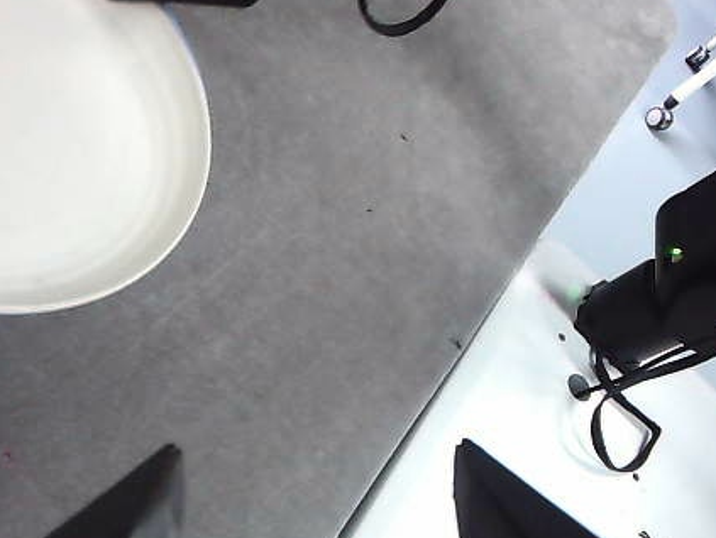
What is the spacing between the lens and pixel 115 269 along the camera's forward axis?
37.4cm

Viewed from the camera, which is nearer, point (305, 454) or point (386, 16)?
point (305, 454)

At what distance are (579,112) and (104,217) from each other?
47.7 centimetres

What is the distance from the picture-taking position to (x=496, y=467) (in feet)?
0.359

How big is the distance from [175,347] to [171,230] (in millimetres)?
61

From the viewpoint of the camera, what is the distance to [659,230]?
1.664 ft

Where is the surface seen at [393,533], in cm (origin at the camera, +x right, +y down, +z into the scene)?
(1.9, 14.5, 41.9)

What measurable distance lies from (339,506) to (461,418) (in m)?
0.108

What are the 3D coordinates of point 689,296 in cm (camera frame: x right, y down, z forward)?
(20.2, 1.7, 48.1)

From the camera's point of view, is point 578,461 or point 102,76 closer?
point 102,76

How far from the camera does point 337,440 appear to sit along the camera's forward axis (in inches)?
16.81

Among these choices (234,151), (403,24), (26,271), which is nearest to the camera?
(26,271)

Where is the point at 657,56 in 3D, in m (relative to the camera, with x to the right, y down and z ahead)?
(0.317, -0.225, 0.840)

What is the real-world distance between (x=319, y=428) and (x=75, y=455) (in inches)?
5.22

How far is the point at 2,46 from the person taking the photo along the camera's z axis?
0.373m

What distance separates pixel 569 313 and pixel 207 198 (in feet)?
0.941

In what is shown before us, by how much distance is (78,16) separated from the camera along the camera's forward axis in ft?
1.337

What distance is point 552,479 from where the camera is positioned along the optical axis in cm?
49.7

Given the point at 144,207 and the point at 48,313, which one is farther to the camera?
the point at 144,207

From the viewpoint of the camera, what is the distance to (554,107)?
2.279 feet

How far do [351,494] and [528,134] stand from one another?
1.203ft

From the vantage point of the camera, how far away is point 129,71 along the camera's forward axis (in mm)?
421

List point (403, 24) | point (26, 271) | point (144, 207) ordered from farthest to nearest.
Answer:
point (403, 24) > point (144, 207) > point (26, 271)
